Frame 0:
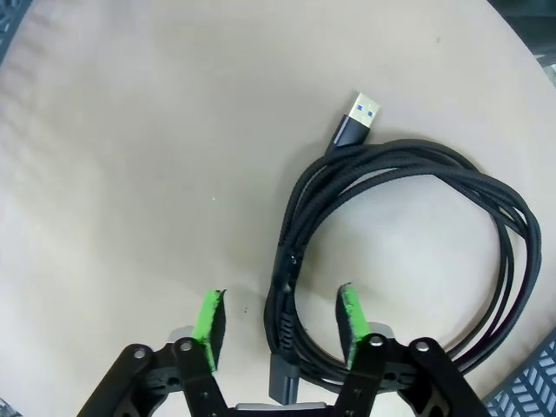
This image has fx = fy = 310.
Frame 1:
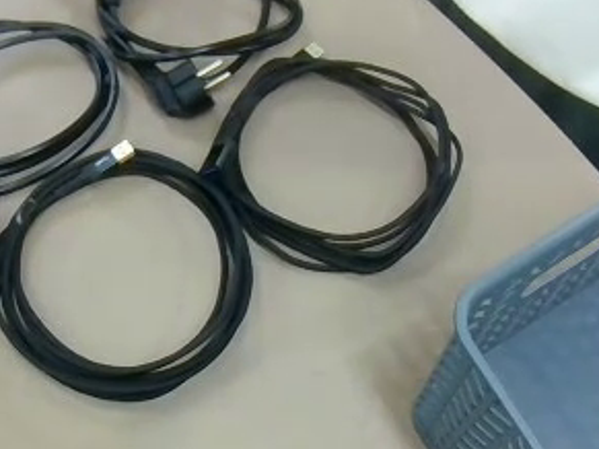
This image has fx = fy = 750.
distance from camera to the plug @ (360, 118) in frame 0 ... 13.7 centimetres.
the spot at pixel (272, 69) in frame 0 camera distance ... 13.3 centimetres.
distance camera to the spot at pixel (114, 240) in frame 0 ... 16.0 centimetres.
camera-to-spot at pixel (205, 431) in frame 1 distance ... 40.7 centimetres.
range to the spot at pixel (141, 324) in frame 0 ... 17.8 centimetres.
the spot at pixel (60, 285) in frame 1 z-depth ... 44.4 centimetres.
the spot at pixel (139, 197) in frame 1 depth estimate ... 48.3 centimetres.
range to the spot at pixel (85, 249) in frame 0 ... 16.3 centimetres.
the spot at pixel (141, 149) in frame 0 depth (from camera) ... 14.5 centimetres.
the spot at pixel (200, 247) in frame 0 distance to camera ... 16.0 centimetres.
